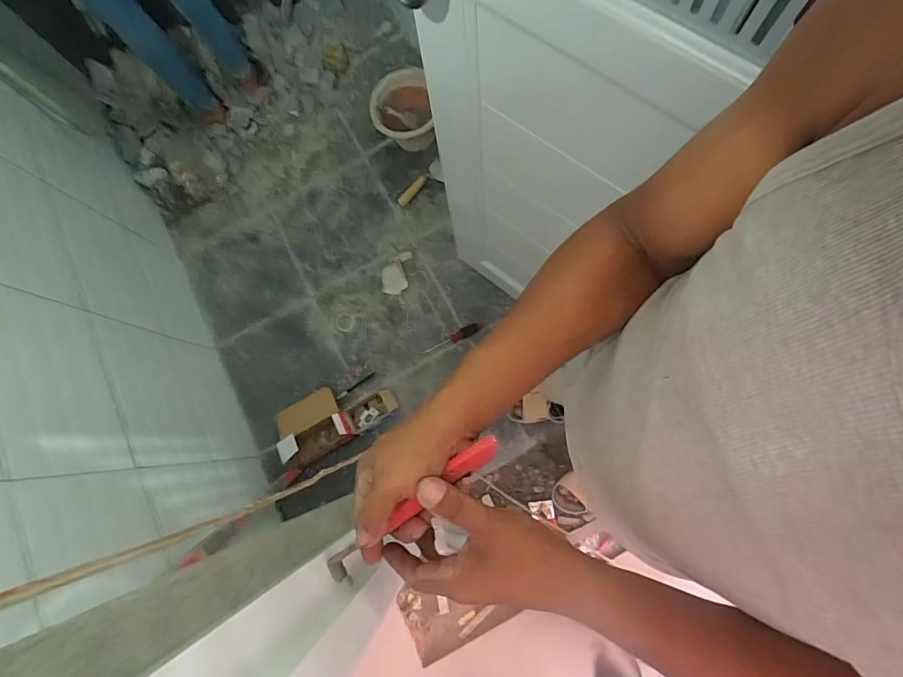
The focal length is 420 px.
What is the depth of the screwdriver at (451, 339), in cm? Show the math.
Opposite edges: (423, 353), (481, 324)
Real span across the line of sight ≈ 20.7 cm
Span in the image = √((481 − 423)² + (353 − 324)²) = 65 px
Depth = focal length × real span / span in the image = 420 × 20.7 / 65 = 133.8 cm
